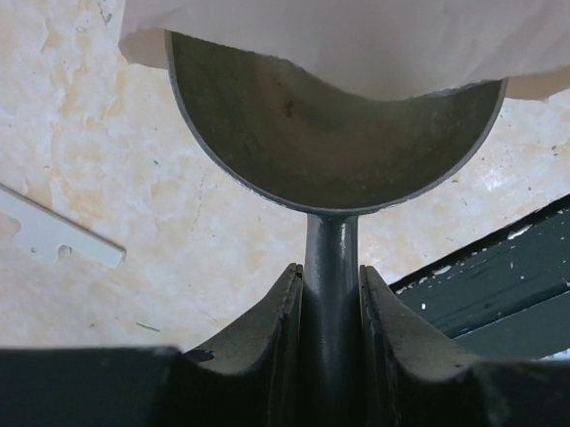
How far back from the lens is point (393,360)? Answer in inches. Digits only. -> 2.7
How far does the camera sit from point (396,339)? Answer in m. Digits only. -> 0.082
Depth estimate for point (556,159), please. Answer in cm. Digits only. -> 25.6
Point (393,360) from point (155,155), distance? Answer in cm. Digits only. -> 31.1
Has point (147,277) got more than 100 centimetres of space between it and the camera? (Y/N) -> N.
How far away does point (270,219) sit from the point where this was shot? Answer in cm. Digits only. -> 34.5
